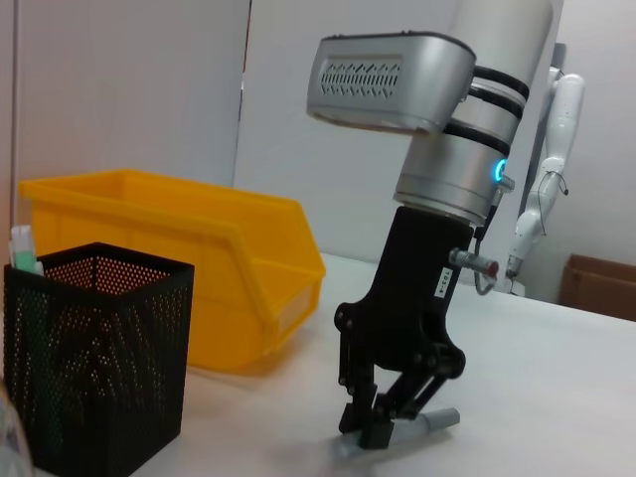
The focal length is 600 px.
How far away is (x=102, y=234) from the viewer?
460 mm

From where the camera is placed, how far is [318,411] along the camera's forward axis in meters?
0.430

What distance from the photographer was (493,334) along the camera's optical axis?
63.1cm

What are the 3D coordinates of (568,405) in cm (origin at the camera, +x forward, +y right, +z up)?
(49.3, 20.7, -13.3)

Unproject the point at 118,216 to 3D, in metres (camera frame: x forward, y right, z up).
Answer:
(0.448, -0.142, 0.019)

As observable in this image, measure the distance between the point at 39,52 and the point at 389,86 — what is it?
1.192 feet

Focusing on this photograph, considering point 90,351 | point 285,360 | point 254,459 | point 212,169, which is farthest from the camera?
point 212,169

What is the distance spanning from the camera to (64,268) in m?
0.355

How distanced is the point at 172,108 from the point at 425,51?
48.8 centimetres

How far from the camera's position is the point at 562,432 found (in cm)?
44.9

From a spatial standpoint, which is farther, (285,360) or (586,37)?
(586,37)

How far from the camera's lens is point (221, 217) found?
1.855 feet

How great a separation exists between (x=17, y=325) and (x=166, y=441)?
112 millimetres

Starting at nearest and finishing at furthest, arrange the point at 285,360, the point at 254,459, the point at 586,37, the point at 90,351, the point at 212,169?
the point at 90,351 < the point at 254,459 < the point at 285,360 < the point at 212,169 < the point at 586,37

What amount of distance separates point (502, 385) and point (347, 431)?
0.187m

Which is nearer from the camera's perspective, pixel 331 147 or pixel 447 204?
pixel 447 204

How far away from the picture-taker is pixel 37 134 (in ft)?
1.772

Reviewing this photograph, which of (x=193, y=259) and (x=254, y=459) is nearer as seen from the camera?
(x=254, y=459)

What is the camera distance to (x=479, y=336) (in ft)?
2.033

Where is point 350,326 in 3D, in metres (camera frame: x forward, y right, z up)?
(0.365, 0.023, -0.051)

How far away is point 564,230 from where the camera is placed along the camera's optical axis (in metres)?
2.744

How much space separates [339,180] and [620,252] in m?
2.265

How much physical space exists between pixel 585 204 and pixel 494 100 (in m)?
2.614
